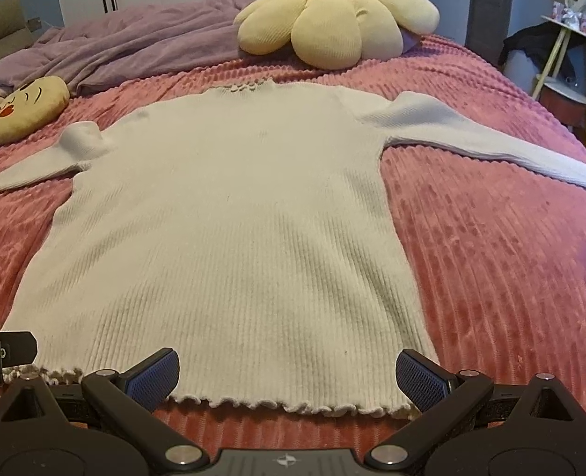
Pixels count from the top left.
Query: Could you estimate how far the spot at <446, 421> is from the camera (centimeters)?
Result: 6.3 centimeters
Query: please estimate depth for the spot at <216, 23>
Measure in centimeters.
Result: 88.0 centimeters
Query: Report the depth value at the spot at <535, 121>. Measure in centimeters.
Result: 49.4 centimeters
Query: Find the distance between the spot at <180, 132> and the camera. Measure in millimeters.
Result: 470 millimeters
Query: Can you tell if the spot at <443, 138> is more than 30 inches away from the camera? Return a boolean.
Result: false
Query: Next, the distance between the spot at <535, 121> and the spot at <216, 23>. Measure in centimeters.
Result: 87.0 centimeters
